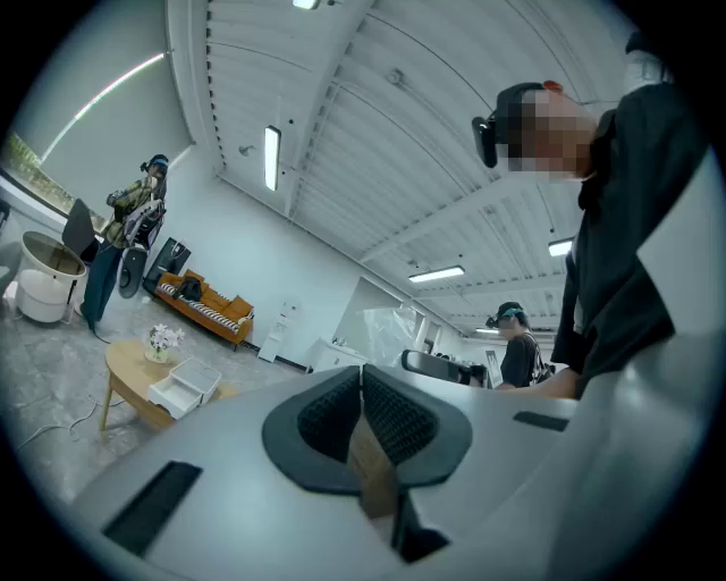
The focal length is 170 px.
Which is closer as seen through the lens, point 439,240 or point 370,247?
point 439,240

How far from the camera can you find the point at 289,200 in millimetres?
2832

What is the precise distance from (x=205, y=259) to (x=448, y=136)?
4.295m

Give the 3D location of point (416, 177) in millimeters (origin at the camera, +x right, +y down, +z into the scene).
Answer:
(649, -1309, 1786)

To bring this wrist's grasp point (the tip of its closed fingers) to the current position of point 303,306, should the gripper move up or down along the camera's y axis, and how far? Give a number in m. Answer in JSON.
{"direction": "down", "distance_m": 0.372}

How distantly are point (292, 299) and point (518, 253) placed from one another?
410.4 cm

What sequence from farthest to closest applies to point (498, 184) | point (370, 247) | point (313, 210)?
point (370, 247), point (313, 210), point (498, 184)

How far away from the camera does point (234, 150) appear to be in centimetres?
218.1

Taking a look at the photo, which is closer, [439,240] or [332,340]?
[439,240]

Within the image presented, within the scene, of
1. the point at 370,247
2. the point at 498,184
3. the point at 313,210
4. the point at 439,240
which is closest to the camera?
the point at 498,184

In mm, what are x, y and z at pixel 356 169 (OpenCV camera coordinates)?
(-75, -1557, 2001)

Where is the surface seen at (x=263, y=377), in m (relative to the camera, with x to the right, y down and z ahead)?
(-1.438, 1.318, 2.122)

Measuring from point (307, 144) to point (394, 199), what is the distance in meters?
1.387

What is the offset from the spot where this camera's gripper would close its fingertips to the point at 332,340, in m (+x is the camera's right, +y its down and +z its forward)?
(-0.680, 1.176, 3.652)

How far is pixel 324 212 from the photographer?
3136 mm

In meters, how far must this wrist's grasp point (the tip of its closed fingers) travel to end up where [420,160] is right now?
2.153

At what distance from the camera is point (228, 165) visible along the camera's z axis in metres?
2.593

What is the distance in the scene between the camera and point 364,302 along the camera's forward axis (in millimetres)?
4251

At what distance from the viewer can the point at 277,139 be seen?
1.469 metres

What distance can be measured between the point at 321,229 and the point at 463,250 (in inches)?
115.29

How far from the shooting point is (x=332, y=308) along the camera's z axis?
12.568 feet

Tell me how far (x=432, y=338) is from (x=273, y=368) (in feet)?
15.627

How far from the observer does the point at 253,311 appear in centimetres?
306.2

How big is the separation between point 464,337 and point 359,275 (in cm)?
477.4

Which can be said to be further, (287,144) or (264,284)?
(264,284)

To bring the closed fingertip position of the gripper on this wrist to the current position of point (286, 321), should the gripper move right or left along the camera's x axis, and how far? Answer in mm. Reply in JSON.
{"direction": "left", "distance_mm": 1468}

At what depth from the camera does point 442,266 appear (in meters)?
3.192
